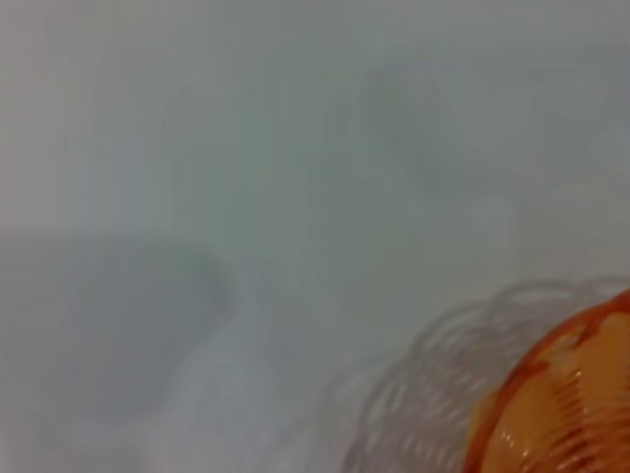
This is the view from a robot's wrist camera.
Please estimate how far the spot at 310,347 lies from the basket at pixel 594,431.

8.0 centimeters

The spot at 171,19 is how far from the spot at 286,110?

4.7 centimeters

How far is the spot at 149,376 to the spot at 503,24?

18.1 centimeters

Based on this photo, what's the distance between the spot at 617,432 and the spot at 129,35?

18.5 centimeters

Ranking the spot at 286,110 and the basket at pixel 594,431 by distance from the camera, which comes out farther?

the spot at 286,110

